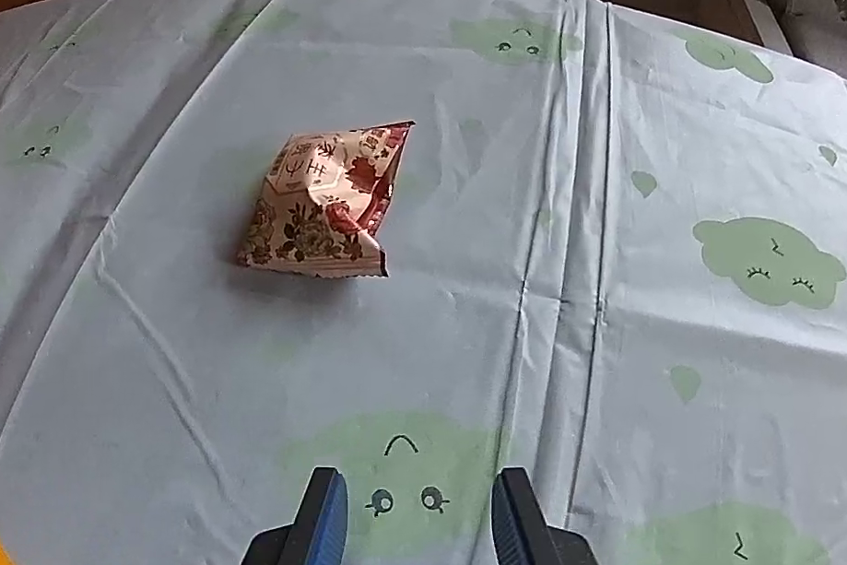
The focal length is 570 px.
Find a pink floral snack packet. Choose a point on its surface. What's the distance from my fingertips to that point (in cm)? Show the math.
Where the fingertips would meet: at (422, 488), depth ~ 12.9 cm
Pink floral snack packet: at (325, 194), depth ~ 18.4 cm
Ahead = object depth - fingertip depth = 18.4 - 12.9 = 5.5 cm
Right of the fingertips ~ -3.2 cm
Down from the fingertips ~ -8.3 cm
Distance = sqrt(ahead**2 + right**2 + down**2) = sqrt(5.5**2 + (-3.2)**2 + (-8.3)**2) = 10.5 cm
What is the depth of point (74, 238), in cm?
21.4
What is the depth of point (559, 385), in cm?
17.3
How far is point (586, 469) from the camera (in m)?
0.160
